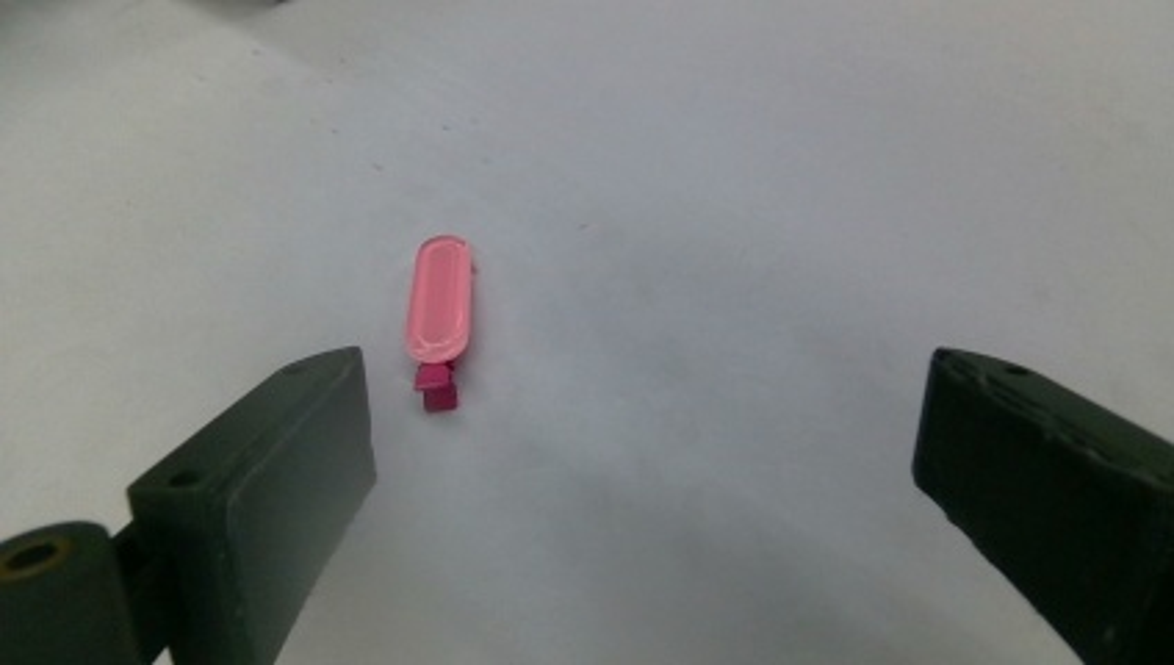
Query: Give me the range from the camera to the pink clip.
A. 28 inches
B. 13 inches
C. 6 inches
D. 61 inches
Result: C
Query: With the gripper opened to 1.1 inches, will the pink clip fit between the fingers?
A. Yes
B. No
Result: A
